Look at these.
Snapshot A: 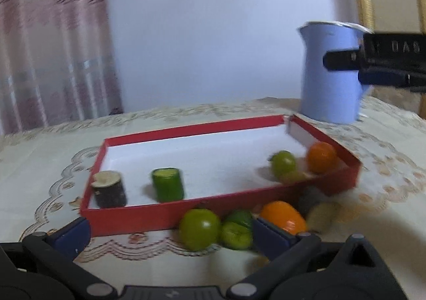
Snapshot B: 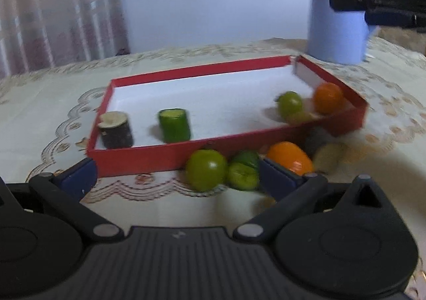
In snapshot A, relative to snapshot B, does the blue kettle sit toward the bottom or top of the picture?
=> bottom
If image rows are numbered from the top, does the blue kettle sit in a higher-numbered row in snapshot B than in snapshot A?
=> no
